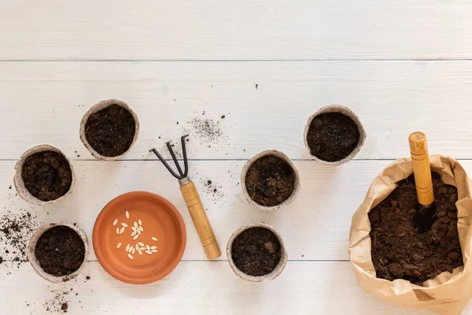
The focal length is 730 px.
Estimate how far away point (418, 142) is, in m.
0.88
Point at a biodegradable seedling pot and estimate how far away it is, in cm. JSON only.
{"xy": [348, 114], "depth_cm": 96.3}
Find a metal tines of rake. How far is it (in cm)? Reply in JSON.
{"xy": [175, 159], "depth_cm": 98.1}
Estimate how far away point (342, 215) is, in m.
1.00
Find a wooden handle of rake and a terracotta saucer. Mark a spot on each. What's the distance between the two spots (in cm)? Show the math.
Wooden handle of rake: pixel (200, 220), depth ≈ 97.6 cm
Terracotta saucer: pixel (139, 235), depth ≈ 100.8 cm
Gap in the image plane ≈ 8.9 cm
Depth gap = 100.8 - 97.6 = 3.2 cm
Distance = √(gap in the image plane² + depth gap²) = √(8.9² + 3.2²) = 9.5 cm
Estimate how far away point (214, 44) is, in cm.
100.4
